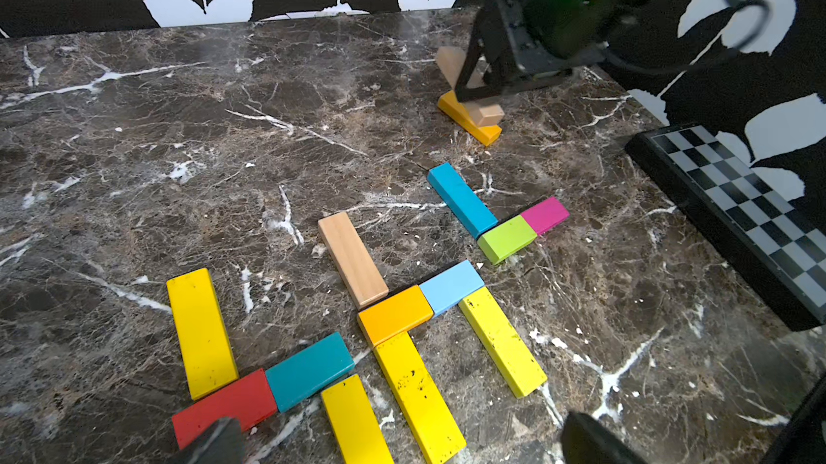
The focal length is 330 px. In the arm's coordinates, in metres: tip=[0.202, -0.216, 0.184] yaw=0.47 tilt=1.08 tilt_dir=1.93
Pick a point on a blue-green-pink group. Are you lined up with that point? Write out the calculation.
Blue-green-pink group: pixel (505, 238)
Spot straight below the gripper: (351, 460)
Error right in the image ≈ 0.145 m
Error up in the image ≈ 0.184 m
Image right, in the arm's axes = (cos(yaw), sin(yaw)) = (cos(0.47), sin(0.47)) = (0.892, 0.453)
Image up, in the arm's axes = (-sin(yaw), cos(yaw)) = (-0.453, 0.892)
Move = error right × image right + error up × image up = 0.145 × (0.892, 0.453) + 0.184 × (-0.453, 0.892) = (0.046, 0.230) m
Goal = tip + move = (0.202, -0.216) + (0.046, 0.230) = (0.248, 0.014) m
Distance to move = √(0.046² + 0.230²) = 0.235 m
Lined up (within 0.02 m)? 0.235 ≥ 0.02, so no
